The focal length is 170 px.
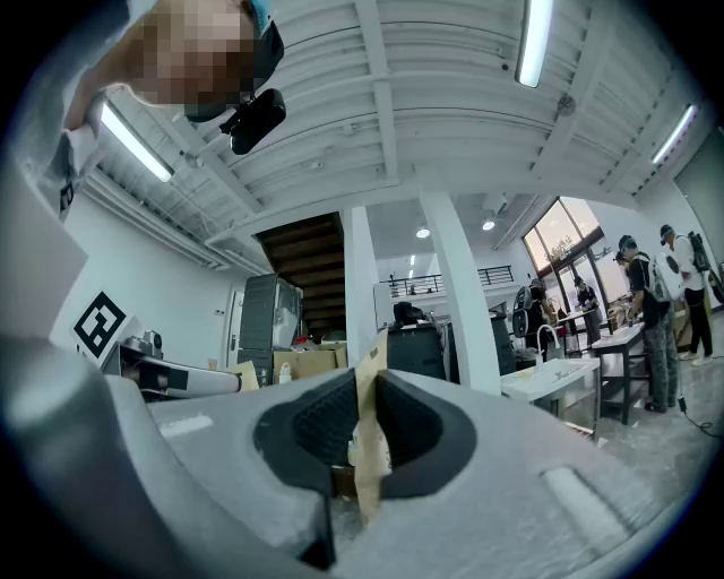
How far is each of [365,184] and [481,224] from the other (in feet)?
19.703

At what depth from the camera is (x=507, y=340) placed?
4.249ft

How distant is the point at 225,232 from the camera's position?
1.857 metres

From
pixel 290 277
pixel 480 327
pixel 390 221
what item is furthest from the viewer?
pixel 390 221

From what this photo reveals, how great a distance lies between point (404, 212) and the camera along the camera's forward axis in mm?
5093

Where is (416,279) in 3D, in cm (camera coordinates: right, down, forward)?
(217.7, -23.3, 722.7)

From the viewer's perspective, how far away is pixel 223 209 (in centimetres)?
180.1

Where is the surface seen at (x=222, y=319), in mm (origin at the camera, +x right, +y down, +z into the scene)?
(-2761, 656, 2671)

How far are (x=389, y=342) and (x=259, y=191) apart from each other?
2.186 metres

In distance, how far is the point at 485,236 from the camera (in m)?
6.122

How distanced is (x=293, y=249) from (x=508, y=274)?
25.928 feet

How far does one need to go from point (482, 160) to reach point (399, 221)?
4.066 m

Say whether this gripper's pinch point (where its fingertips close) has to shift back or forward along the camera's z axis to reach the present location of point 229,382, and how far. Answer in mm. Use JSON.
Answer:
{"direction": "forward", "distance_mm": 32}

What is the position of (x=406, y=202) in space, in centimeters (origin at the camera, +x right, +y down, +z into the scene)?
(120.3, -247.4, 477.6)

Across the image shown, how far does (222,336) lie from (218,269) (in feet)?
4.127

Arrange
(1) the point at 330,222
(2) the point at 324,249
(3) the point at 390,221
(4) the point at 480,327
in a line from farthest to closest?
(3) the point at 390,221 → (2) the point at 324,249 → (1) the point at 330,222 → (4) the point at 480,327

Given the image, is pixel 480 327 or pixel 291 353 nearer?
pixel 480 327

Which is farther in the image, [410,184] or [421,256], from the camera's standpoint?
[421,256]

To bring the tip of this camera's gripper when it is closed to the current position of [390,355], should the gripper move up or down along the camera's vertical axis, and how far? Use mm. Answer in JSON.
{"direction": "down", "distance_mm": 532}

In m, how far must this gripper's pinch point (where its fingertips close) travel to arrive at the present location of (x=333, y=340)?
2.102

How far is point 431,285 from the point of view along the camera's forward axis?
23.076 feet

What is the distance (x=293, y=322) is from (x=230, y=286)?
2206 millimetres

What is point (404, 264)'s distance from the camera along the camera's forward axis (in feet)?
23.797

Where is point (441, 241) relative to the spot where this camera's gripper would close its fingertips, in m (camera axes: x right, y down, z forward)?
(0.601, -0.400, 1.161)

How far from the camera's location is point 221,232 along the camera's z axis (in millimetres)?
1839

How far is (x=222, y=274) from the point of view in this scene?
274.9cm

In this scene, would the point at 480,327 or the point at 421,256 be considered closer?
the point at 480,327
